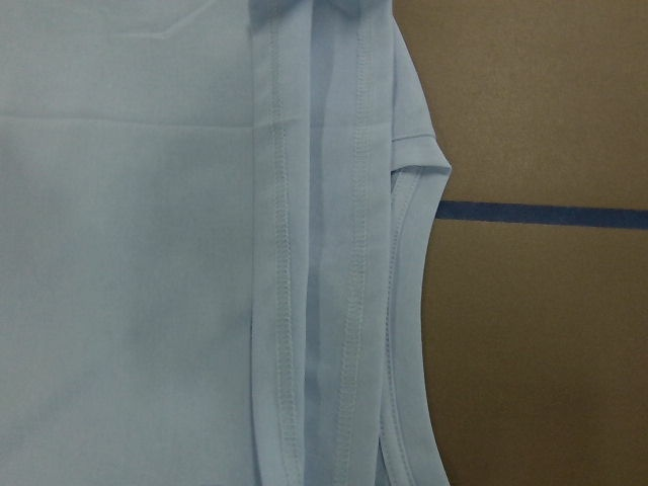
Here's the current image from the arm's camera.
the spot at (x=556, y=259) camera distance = 0.225 m
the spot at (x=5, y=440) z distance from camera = 0.228 m
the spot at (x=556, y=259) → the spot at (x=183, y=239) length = 0.187 m
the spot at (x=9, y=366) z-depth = 0.237 m
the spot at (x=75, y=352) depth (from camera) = 0.235 m
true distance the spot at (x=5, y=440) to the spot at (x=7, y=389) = 0.024 m
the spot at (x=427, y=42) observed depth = 0.261 m
